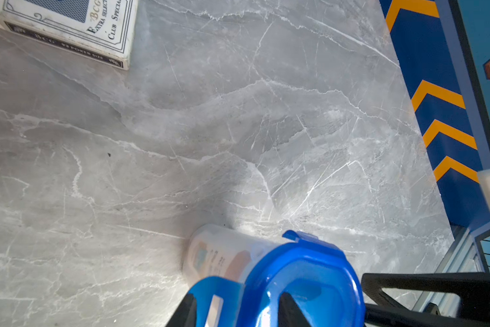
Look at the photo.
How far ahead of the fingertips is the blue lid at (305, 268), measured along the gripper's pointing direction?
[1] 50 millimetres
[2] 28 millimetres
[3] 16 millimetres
3

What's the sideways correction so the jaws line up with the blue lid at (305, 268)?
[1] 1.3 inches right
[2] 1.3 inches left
1

